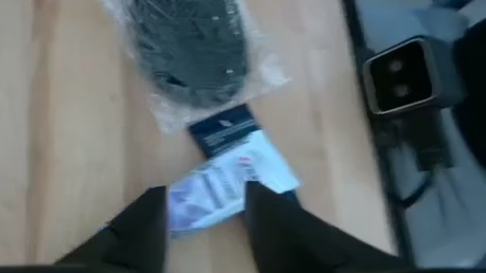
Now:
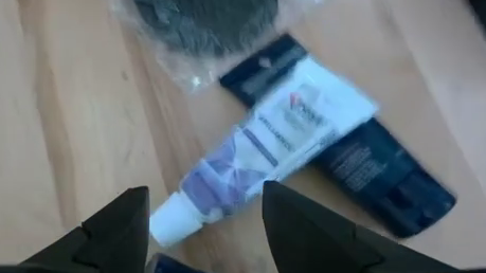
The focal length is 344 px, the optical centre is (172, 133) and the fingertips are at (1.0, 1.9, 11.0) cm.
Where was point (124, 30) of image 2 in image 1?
[122, 60]
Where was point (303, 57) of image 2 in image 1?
[254, 127]
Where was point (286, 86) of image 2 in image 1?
[239, 148]
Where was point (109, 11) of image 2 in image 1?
[113, 40]
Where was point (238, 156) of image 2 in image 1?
[194, 193]
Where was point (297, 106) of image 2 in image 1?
[244, 166]
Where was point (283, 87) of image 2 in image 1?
[237, 148]
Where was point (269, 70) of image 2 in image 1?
[226, 130]
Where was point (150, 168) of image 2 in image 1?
[116, 187]
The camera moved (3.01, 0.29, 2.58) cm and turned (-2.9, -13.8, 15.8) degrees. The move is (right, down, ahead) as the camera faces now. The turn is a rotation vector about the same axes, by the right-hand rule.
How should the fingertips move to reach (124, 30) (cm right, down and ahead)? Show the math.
Match in image 1: (122, 60)
Lens distortion: small
Without the rotation = (122, 60) rotated by (2.9, 13.8, -15.8) degrees = (184, 48)
Disparity in x = 184 − 124 = 60 px
Pixels from centre = 184 − 172 = 12 px
Depth = (focal length × move right − pixels from centre × move ahead) ÷ disparity = (344 × 3.01 − 12 × 2.58) ÷ 60 = (1035.44 − 30.96) ÷ 60 = 1004.48 ÷ 60 = 16.7 cm
Right of the camera = (x − centre x) × depth ÷ focal length = (124 − 172) × 16.7 ÷ 344 = -2.3 cm
Down from the camera = (y − centre y) × depth ÷ focal length = (30 − 133) × 16.7 ÷ 344 = -5.0 cm
Offset = (right, down, depth) − fingertips = (-2.3, -5.0, 16.7) − (1.0, 1.9, 11.0) = (-3.3, -6.9, 5.7) cm
Between the fingers? no
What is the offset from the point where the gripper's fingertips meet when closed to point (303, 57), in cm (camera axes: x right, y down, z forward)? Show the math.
Match in image 1: (254, 127)
Lens distortion: small
Without the rotation = (254, 127) rotated by (2.9, 13.8, -15.8) degrees = (340, 72)
Disparity in x = 340 − 303 = 37 px
Pixels from centre = 340 − 172 = 168 px
Depth = (focal length × move right − pixels from centre × move ahead) ÷ disparity = (344 × 3.01 − 168 × 2.58) ÷ 37 = (1035.44 − 433.44) ÷ 37 = 602 ÷ 37 = 16.3 cm
Right of the camera = (x − centre x) × depth ÷ focal length = (303 − 172) × 16.3 ÷ 344 = 6.2 cm
Down from the camera = (y − centre y) × depth ÷ focal length = (57 − 133) × 16.3 ÷ 344 = -3.6 cm
Offset = (right, down, depth) − fingertips = (6.2, -3.6, 16.3) − (1.0, 1.9, 11.0) = (5.2, -5.5, 5.3) cm
Between the fingers? no
